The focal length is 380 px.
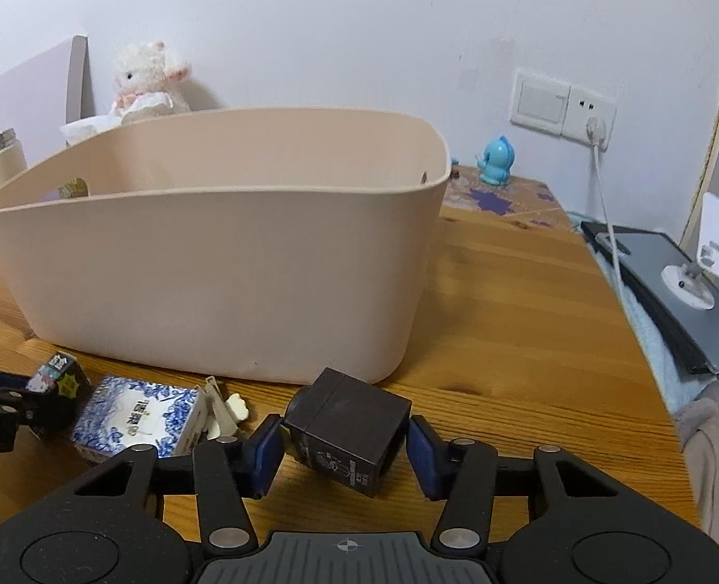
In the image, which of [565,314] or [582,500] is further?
[565,314]

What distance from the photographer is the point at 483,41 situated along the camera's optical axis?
47.8cm

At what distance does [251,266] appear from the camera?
0.15m

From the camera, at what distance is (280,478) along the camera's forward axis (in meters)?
0.17

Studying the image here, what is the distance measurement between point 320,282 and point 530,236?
12.57 inches

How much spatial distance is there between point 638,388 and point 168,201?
0.30 meters

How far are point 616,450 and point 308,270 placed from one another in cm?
20.0

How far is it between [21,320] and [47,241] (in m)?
0.18

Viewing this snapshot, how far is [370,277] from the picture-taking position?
15.6 cm

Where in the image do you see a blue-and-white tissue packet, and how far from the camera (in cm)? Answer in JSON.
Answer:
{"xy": [141, 417], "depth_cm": 15.9}

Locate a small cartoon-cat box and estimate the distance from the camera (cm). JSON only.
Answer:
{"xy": [57, 378], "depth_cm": 16.6}

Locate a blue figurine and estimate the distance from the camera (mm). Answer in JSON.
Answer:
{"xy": [496, 162], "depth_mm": 511}

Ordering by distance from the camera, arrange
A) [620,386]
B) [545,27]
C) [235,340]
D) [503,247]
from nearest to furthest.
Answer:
1. [235,340]
2. [620,386]
3. [503,247]
4. [545,27]

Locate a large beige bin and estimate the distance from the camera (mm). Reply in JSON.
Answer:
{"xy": [224, 282], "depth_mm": 158}

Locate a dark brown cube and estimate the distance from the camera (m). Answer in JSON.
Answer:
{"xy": [350, 430], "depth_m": 0.122}

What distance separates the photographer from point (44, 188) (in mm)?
231

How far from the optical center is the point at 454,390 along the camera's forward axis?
21.6 centimetres

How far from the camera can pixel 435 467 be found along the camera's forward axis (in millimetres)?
95

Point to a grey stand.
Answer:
[684,292]

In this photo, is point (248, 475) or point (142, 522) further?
point (248, 475)

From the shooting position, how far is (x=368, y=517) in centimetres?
15.1

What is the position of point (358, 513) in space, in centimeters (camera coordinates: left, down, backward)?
(0.0, 9.7, -15.3)

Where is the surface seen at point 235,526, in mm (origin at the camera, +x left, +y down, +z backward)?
(21, 40, -56)
